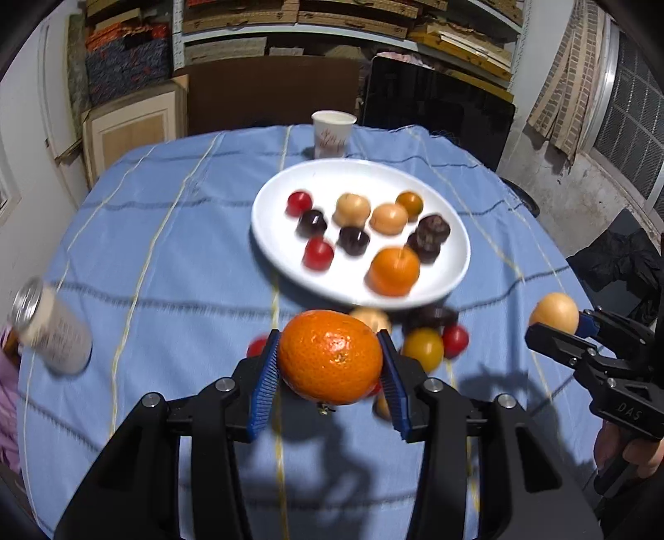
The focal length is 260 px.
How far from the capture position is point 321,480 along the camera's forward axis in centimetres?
14.3

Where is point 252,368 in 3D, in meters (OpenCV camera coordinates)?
(-0.029, 0.036, 0.089)

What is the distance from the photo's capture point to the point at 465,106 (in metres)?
1.049

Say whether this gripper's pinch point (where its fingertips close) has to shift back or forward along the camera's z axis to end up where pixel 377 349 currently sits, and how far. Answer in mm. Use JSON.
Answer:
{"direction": "back", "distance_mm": 30}

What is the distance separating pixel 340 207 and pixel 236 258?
0.129 m

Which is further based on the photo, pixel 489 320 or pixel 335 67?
pixel 335 67

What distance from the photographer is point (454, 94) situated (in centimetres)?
99.1

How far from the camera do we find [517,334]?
8.97 inches

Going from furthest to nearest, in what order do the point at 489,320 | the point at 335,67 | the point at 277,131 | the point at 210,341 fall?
the point at 335,67 > the point at 277,131 > the point at 489,320 > the point at 210,341

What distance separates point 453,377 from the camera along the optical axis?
0.671 ft

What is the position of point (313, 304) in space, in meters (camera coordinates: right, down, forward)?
(-0.014, 0.028, 0.238)

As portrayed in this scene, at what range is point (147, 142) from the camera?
88.3 centimetres

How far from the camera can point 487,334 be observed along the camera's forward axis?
0.236 metres

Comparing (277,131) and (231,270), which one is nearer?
(231,270)

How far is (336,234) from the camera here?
0.295m

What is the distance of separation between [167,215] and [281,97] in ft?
3.355

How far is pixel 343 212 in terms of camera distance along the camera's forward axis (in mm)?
284

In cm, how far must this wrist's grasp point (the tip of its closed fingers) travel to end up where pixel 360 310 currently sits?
8.2

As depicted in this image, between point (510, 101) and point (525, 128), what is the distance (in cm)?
20.4

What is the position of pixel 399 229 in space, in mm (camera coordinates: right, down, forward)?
(85, -53, 295)

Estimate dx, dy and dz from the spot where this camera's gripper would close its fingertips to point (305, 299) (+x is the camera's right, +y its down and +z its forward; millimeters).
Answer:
(-22, -11, 110)

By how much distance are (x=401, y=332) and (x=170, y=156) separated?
0.520 metres

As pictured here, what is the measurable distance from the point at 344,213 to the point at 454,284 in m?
0.143

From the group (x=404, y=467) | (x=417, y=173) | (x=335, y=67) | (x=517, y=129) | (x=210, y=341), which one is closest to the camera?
(x=404, y=467)

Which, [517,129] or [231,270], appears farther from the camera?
[517,129]

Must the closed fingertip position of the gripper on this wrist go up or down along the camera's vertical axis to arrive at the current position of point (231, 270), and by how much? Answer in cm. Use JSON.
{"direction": "up", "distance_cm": 3.8}

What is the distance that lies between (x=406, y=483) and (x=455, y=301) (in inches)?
7.71
